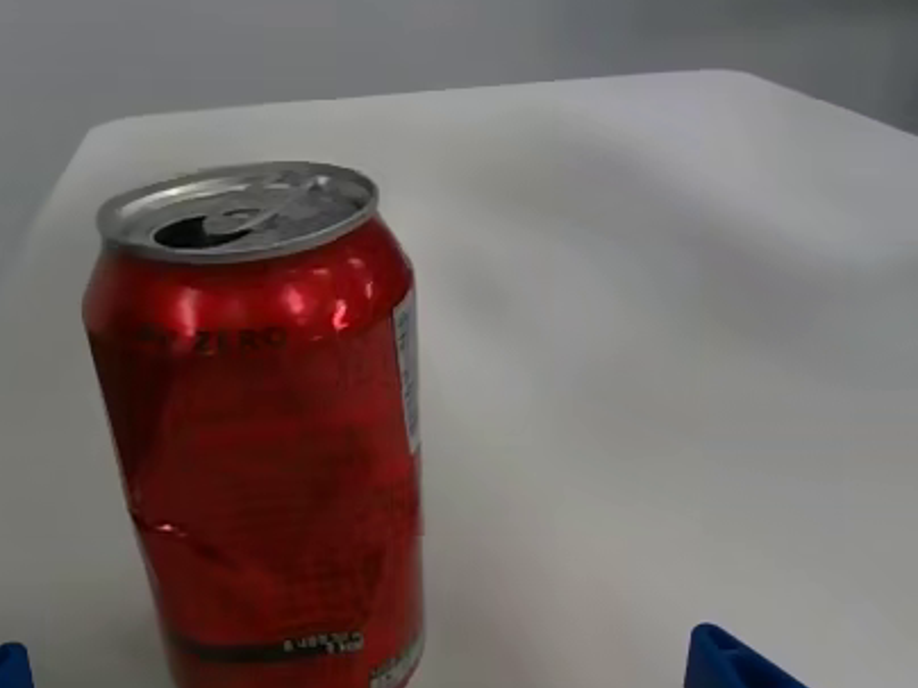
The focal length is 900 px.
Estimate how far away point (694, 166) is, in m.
0.601
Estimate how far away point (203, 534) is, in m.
0.174
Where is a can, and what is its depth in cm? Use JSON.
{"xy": [257, 373], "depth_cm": 15.6}
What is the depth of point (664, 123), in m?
0.696
